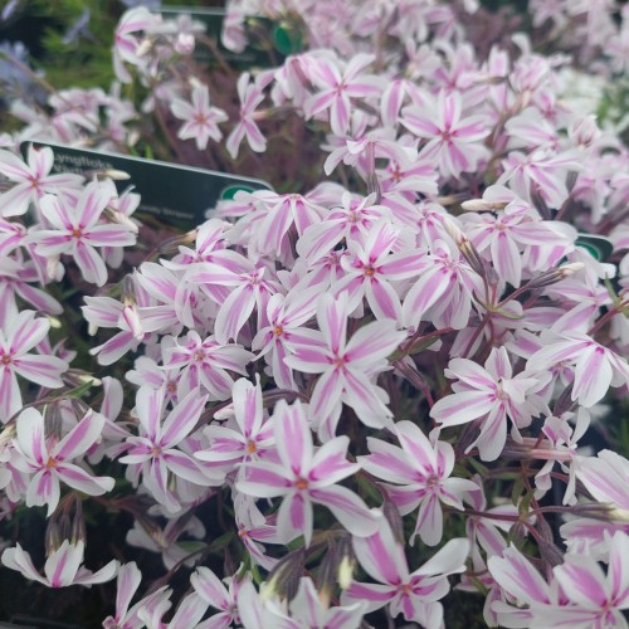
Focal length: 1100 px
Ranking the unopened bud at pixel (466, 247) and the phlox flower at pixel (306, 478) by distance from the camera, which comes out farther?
the unopened bud

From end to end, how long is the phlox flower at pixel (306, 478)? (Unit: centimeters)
about 2 cm

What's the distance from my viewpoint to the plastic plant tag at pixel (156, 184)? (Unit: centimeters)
about 24 cm

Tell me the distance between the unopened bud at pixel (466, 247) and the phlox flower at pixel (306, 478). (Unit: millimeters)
about 54 mm

